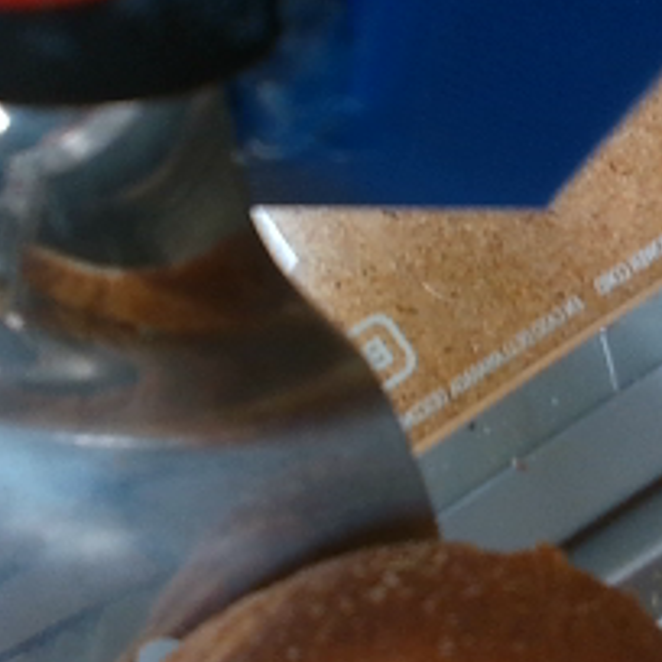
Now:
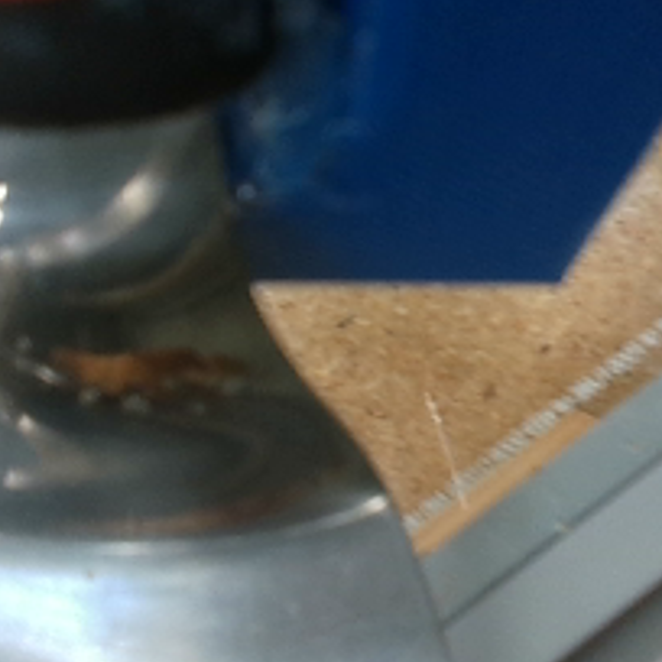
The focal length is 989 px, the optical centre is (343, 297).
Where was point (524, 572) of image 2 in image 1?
out of view
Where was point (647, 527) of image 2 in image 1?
out of view
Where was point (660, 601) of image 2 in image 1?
out of view
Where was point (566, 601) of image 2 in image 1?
out of view
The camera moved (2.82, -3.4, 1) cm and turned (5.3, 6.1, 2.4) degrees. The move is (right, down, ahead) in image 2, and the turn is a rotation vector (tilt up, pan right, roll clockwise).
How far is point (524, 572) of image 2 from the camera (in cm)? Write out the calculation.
Same point in image 1: out of view, so can't triangulate
Depth ≈ 14.5 cm
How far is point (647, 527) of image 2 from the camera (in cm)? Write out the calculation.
Same point in image 1: out of view, so can't triangulate
Depth ≈ 14.5 cm
